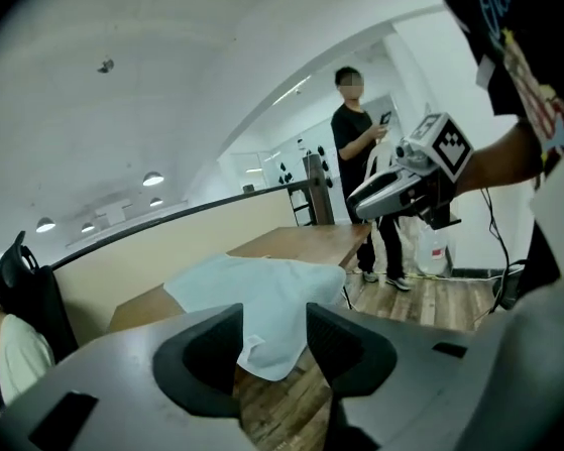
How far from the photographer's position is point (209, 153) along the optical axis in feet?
9.62

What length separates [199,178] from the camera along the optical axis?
3.90m

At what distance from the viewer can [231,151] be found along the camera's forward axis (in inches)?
137.72

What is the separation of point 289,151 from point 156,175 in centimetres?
331.6

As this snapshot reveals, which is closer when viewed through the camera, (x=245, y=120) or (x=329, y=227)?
(x=329, y=227)

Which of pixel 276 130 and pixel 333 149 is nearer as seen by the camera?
pixel 333 149

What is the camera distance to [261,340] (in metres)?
0.21

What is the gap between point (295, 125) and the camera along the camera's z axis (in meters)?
3.26

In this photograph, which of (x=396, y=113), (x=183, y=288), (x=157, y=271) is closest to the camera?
(x=183, y=288)

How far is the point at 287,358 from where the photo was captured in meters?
0.20

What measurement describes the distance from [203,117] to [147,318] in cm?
354.0

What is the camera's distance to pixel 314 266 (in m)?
0.40

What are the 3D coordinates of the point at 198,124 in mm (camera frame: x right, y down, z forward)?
(-1812, -2252, 2745)

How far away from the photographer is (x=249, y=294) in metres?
0.34

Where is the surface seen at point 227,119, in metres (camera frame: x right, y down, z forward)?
(-0.861, -1.731, 2.108)

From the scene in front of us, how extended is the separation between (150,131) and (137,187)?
2175 millimetres

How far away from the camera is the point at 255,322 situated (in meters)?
0.25

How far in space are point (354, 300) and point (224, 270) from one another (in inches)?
43.32

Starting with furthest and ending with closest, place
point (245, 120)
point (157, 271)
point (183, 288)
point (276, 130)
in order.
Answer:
1. point (276, 130)
2. point (245, 120)
3. point (157, 271)
4. point (183, 288)

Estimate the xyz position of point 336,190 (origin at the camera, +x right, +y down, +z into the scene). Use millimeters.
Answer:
(1222, -796, 3295)

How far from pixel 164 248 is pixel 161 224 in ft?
0.36

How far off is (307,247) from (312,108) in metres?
3.47
